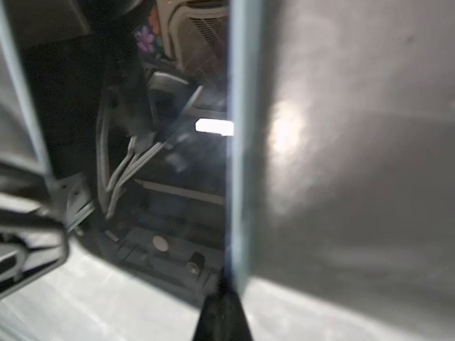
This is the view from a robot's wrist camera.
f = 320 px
fingertips to the black glossy phone located at (161,198) along approach axis ... 2.4 centimetres
the black glossy phone located at (161,198) vertical offset from gripper line, tool frame ... 2.0 centimetres up
lateral correction for the black glossy phone located at (161,198) ... 1.7 centimetres left
